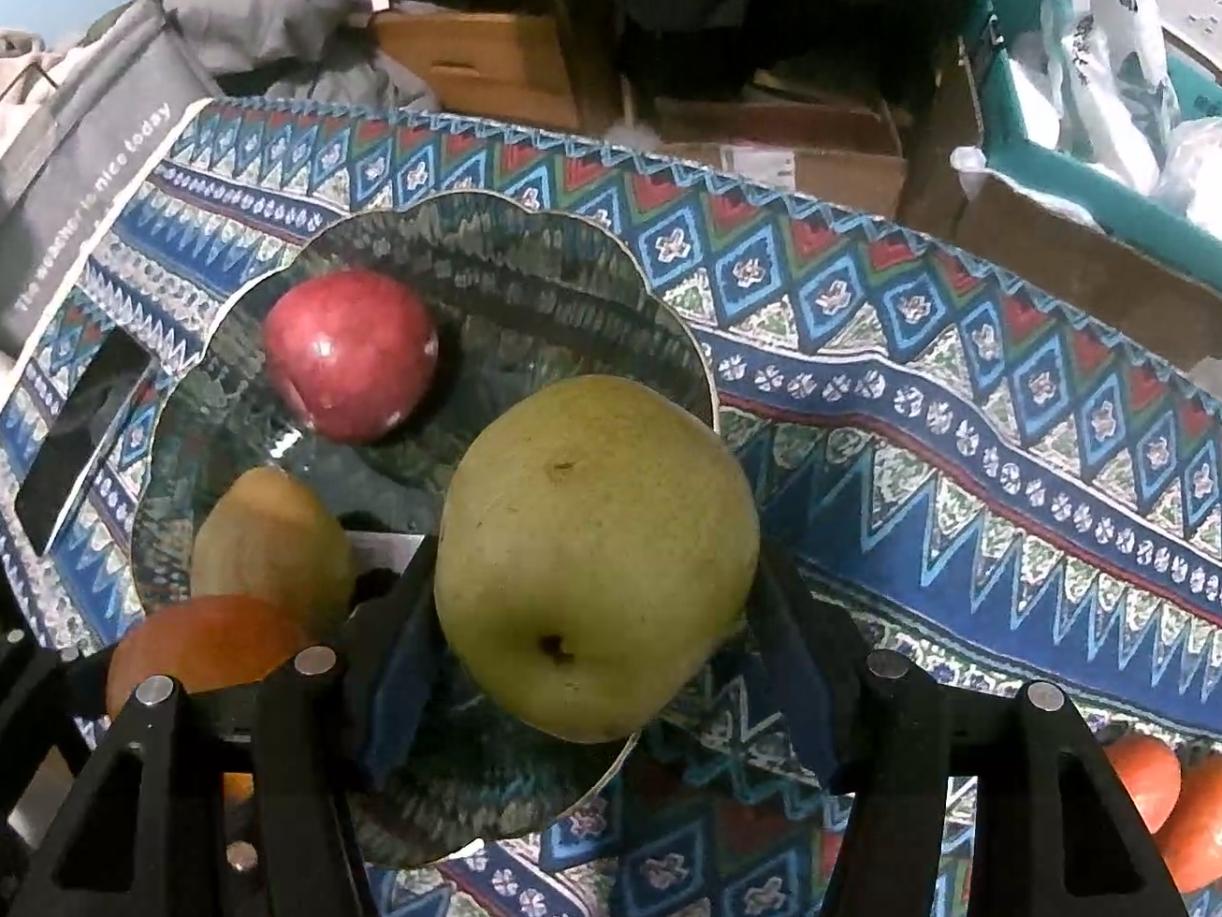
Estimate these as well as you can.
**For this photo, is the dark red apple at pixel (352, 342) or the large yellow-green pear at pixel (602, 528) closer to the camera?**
the large yellow-green pear

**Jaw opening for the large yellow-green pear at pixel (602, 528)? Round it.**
5 cm

